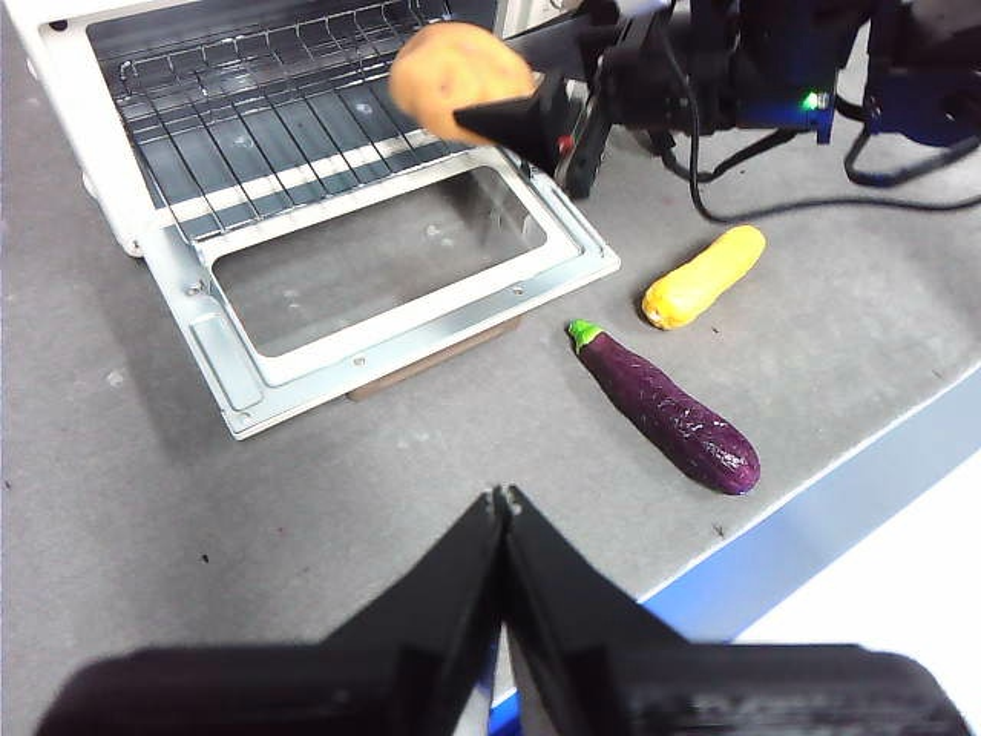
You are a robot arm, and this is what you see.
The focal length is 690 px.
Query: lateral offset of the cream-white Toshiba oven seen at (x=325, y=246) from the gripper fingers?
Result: 134 millimetres to the left, more or less.
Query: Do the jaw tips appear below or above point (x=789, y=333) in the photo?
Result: The jaw tips appear below point (x=789, y=333) in the photo.
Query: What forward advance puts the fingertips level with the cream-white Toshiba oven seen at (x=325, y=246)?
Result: Looks like 420 millimetres.
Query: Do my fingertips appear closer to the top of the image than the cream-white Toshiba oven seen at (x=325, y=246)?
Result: No.
